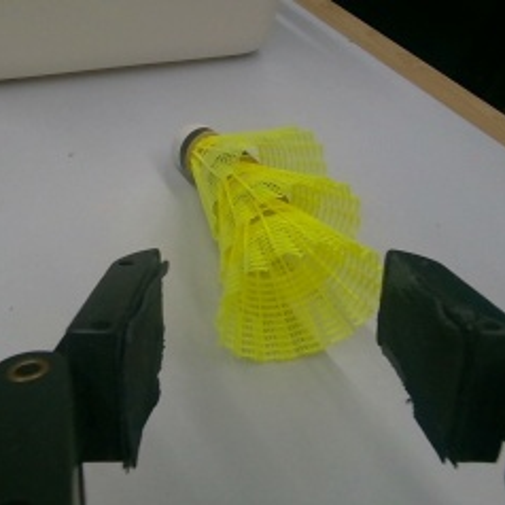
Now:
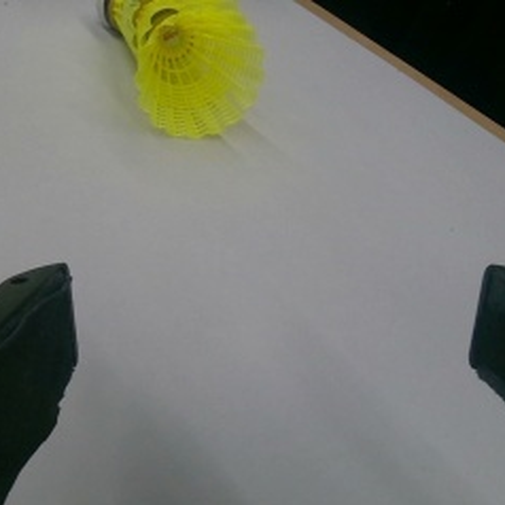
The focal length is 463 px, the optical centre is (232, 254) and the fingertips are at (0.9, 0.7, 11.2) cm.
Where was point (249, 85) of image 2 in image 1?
[359, 290]
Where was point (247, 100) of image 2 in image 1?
[358, 313]
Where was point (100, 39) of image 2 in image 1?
[172, 186]
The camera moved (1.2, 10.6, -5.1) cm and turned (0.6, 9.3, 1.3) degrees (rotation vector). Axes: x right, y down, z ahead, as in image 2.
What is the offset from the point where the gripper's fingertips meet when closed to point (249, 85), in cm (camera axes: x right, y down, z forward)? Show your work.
Same point in image 1: (359, 290)
Lens distortion: small
Without the rotation = (359, 290) rotated by (-0.6, -9.3, -1.3) degrees = (282, 292)
Disparity in y = 292 - 85 = 207 px
Pixels from centre = 292 - 254 = 38 px
Depth = (focal length * move down - pixels from centre * move ahead) / disparity = (463 * 10.6 - 38 * (-5.1)) / 207 = (4907.8 - (-193.8)) / 207 = 5101.6 / 207 = 24.6 cm
Right of the camera = (x - centre x) * depth / focal length = (249 - 232) * 24.6 / 463 = 0.9 cm
Down from the camera = (y - centre y) * depth / focal length = (85 - 254) * 24.6 / 463 = -9.0 cm
Offset = (right, down, depth) - fingertips = (0.9, -9.0, 24.6) - (0.9, 0.7, 11.2) = (0.0, -9.7, 13.4) cm
Between the fingers? no
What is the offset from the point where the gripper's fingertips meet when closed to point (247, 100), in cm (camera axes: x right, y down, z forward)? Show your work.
Same point in image 1: (358, 313)
Lens distortion: small
Without the rotation = (358, 313) rotated by (-0.6, -9.3, -1.3) degrees = (281, 314)
Disparity in y = 314 - 100 = 214 px
Pixels from centre = 314 - 254 = 60 px
Depth = (focal length * move down - pixels from centre * move ahead) / disparity = (463 * 10.6 - 60 * (-5.1)) / 214 = (4907.8 - (-306)) / 214 = 5213.8 / 214 = 24.4 cm
Right of the camera = (x - centre x) * depth / focal length = (247 - 232) * 24.4 / 463 = 0.8 cm
Down from the camera = (y - centre y) * depth / focal length = (100 - 254) * 24.4 / 463 = -8.1 cm
Offset = (right, down, depth) - fingertips = (0.8, -8.1, 24.4) - (0.9, 0.7, 11.2) = (-0.1, -8.8, 13.2) cm
Between the fingers? no
